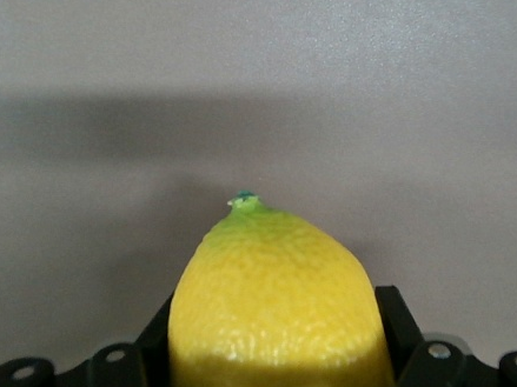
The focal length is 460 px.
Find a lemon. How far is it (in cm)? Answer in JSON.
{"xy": [277, 331], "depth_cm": 9.7}
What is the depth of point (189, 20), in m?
0.186
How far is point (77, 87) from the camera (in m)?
0.185
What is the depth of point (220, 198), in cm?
19.7
